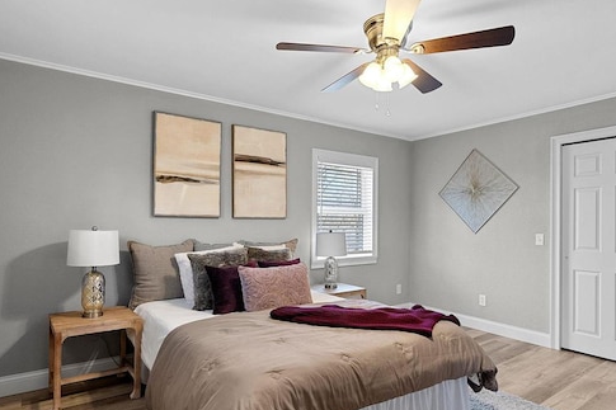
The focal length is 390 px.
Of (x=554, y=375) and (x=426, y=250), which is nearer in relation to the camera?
(x=554, y=375)

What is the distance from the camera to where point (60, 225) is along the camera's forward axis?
3.08m

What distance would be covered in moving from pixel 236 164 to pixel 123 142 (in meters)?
1.03

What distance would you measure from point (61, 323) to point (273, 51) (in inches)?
93.6

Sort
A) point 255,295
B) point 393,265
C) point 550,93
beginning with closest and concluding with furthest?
1. point 255,295
2. point 550,93
3. point 393,265

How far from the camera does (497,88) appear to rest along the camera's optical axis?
11.4ft

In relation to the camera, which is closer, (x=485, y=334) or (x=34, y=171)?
(x=34, y=171)

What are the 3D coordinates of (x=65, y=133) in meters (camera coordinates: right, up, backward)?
(-1.91, 0.56, -3.14)

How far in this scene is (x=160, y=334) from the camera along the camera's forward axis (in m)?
2.55

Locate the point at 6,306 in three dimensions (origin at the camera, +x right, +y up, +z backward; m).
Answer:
(-2.22, -0.75, -2.88)

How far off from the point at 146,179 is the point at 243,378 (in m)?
2.35

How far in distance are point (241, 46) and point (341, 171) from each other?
2355 millimetres

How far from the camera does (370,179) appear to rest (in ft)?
16.7

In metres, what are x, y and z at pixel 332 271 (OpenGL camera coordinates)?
(0.27, -0.73, -4.30)

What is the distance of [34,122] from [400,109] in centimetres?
328

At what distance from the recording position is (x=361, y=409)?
6.21ft

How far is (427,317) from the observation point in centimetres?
247

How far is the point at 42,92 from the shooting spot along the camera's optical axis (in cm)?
306

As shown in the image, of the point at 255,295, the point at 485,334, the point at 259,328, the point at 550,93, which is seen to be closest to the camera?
the point at 259,328

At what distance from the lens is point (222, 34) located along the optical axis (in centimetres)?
259

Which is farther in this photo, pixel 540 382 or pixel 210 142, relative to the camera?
pixel 210 142

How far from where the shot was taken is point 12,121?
116 inches

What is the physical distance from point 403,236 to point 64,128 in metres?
4.09
